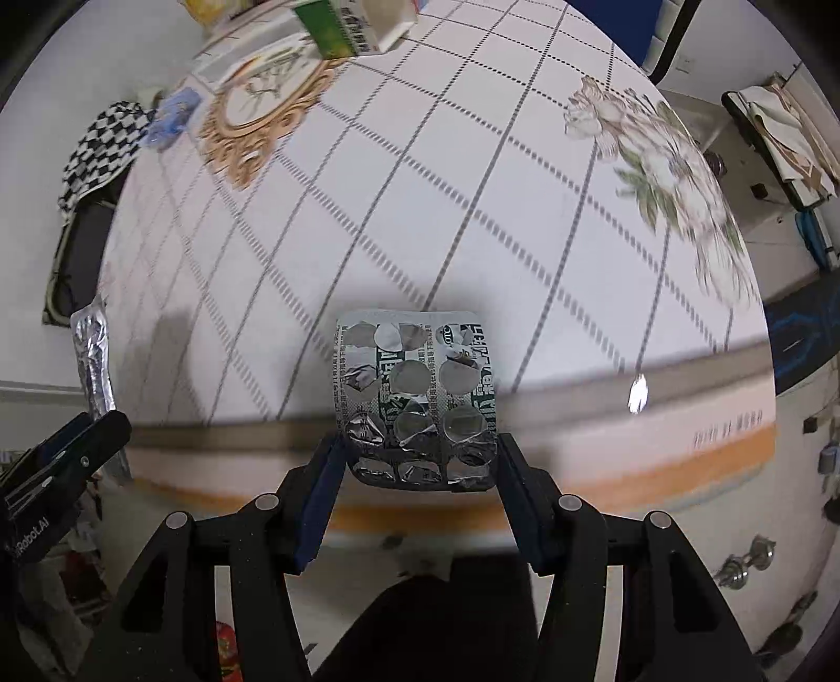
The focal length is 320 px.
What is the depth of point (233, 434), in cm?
17.5
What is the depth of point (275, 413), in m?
0.169
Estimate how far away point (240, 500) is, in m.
0.170
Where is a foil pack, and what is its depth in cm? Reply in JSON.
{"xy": [412, 377], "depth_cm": 10.7}
